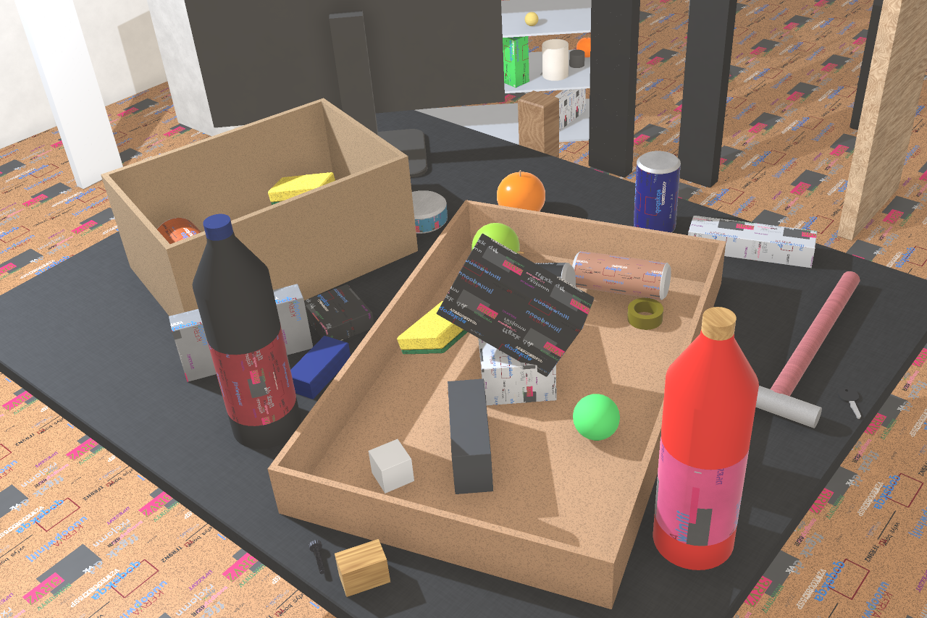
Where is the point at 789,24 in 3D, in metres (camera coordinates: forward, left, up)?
(4.004, -1.291, 1.128)

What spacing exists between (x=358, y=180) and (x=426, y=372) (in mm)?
308

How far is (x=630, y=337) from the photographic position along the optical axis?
139.6cm

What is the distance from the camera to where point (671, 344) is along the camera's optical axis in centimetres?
138.0

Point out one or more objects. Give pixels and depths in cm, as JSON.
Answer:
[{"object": "monitor", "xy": [348, 58], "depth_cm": 170.0}, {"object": "ball", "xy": [596, 417], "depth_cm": 120.8}]

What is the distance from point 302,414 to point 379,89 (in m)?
0.690

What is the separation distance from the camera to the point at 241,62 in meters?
1.717

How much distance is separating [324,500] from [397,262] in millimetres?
534

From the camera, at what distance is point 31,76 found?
3.538 metres

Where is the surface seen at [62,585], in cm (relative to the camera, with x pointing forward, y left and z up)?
(202.3, 80.1, -55.4)

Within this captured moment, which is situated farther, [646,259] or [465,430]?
[646,259]

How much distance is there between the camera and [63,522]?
2156mm

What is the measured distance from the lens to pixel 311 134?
1682 millimetres

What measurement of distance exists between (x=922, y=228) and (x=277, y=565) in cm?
231.7

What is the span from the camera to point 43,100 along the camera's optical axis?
3.603 meters

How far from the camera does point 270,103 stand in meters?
1.766

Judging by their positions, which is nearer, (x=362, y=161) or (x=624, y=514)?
(x=624, y=514)

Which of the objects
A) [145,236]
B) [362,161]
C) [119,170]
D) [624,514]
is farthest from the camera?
[362,161]
